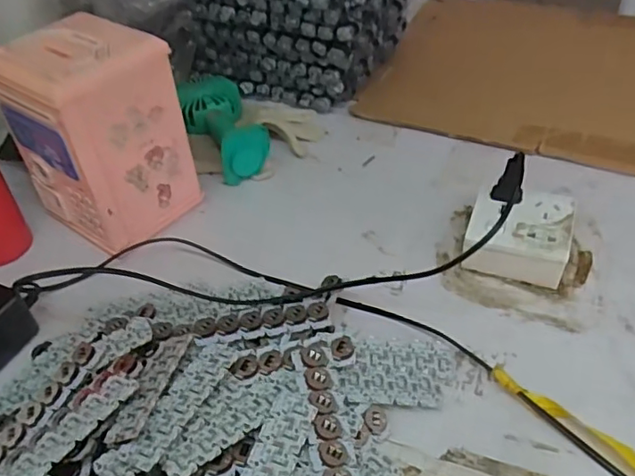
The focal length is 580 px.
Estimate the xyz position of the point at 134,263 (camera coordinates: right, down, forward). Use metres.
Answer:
(-0.180, 0.025, 0.563)

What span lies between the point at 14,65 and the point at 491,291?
1.509 ft

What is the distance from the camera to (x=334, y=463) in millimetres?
368

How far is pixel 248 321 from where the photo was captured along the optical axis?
1.496 ft

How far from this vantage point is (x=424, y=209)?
2.016 ft

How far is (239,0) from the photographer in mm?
728

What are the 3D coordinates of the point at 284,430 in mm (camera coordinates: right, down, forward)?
(-22, 128, 378)

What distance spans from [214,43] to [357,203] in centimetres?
34.1

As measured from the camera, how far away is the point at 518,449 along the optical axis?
1.324 feet

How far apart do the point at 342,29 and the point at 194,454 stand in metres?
0.52

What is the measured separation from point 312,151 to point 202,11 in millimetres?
256

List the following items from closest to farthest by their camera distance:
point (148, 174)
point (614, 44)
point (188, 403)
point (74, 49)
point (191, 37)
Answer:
point (188, 403)
point (74, 49)
point (148, 174)
point (191, 37)
point (614, 44)

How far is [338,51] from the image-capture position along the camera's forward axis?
28.08 inches

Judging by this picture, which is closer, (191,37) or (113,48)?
(113,48)

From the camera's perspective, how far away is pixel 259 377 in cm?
41.8

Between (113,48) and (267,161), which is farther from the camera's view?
(267,161)

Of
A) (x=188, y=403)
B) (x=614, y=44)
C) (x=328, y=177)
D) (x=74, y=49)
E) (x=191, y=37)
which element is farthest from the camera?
(x=614, y=44)

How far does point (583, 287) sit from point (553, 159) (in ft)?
0.61

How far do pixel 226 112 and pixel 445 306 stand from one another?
15.12 inches

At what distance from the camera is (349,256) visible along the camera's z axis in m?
0.56

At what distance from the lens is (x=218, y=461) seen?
0.37 meters

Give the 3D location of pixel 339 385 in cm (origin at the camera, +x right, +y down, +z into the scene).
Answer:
(1.6, 10.9, 42.7)

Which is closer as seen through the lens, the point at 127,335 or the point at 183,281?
the point at 127,335
